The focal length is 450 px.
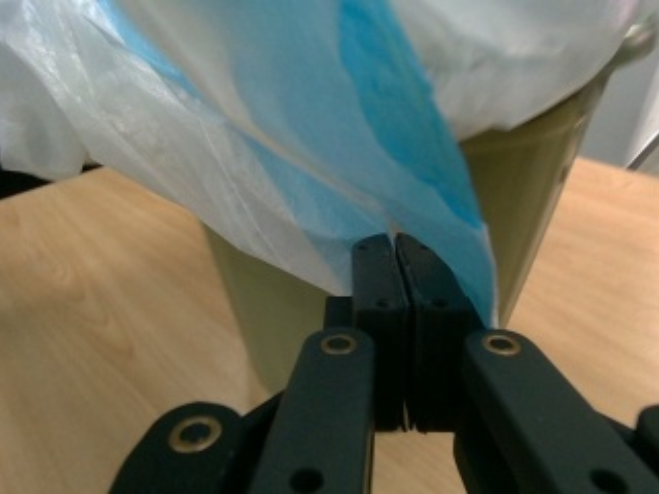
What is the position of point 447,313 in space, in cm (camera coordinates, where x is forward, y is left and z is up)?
(7.7, -2.1, -1.2)

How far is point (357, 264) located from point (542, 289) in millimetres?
279

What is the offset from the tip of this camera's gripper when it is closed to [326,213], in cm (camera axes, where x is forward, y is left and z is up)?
(1.3, 1.6, 1.6)

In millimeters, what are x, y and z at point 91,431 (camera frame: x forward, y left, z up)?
(250, 129, -101)

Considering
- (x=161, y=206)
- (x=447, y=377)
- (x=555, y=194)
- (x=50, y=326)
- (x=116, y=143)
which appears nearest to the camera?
(x=447, y=377)

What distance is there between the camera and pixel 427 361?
0.078 metres

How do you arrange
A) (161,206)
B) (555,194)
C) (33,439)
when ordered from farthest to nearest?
(161,206) → (33,439) → (555,194)

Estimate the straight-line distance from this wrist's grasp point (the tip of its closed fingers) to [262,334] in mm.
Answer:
132

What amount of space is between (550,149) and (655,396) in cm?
19.4

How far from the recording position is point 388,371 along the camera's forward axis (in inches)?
3.10

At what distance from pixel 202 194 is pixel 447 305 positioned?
0.278ft

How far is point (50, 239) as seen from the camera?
0.413 metres

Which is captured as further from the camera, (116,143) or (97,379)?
(97,379)

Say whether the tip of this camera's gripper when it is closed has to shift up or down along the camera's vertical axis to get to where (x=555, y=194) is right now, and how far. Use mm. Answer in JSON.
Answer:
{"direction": "up", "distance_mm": 27}

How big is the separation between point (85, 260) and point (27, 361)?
10.8 cm

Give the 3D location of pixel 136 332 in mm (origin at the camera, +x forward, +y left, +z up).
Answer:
(311, 130, -58)

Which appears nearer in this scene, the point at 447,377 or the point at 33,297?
the point at 447,377

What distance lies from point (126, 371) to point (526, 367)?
0.904ft

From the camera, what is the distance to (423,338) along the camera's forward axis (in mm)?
77

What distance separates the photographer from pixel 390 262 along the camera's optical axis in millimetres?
97

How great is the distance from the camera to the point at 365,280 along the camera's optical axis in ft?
0.292

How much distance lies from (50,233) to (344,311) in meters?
0.422

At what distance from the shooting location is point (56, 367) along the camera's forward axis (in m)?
0.289

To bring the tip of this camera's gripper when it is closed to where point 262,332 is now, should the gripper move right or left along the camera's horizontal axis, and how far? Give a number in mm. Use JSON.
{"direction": "left", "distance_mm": 48}

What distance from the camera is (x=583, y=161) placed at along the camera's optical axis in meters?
0.506

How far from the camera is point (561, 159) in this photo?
15.7cm

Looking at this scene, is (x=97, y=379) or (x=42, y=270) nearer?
(x=97, y=379)
